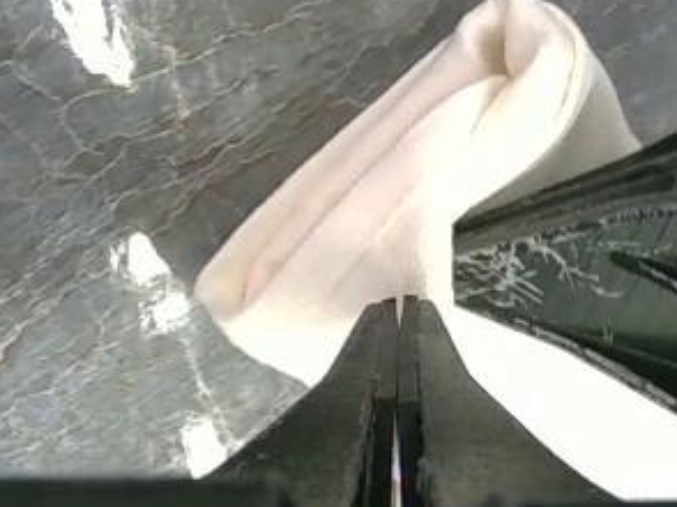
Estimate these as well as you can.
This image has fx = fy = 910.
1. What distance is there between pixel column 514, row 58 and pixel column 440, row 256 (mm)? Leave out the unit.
39
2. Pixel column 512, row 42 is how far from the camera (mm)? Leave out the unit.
166
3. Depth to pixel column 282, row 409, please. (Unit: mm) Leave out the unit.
193
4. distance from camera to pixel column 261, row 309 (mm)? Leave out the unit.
165
